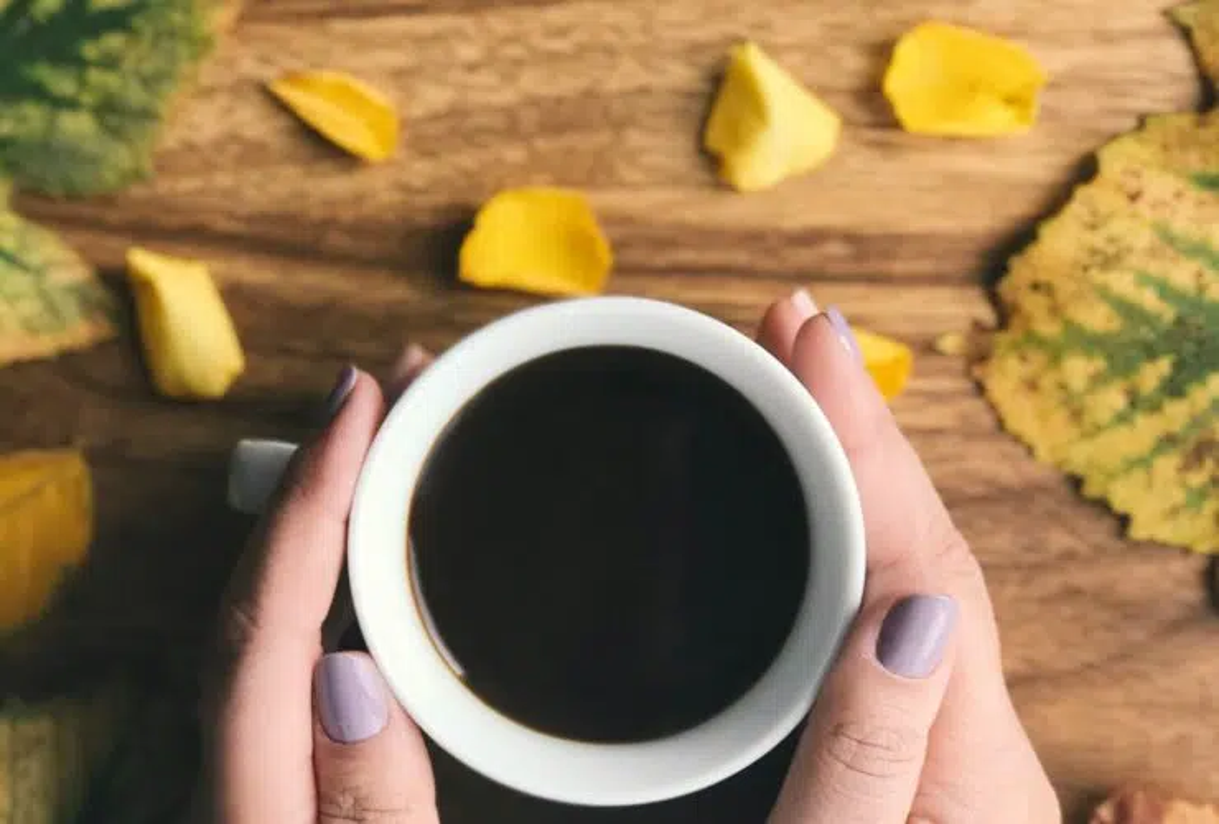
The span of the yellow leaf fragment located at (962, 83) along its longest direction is 3.0 cm.
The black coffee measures 6.9 cm across.
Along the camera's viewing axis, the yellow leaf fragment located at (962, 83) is 38.1 cm out.
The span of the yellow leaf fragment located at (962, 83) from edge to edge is 2.1 cm.
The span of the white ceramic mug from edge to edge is 8.1 cm.
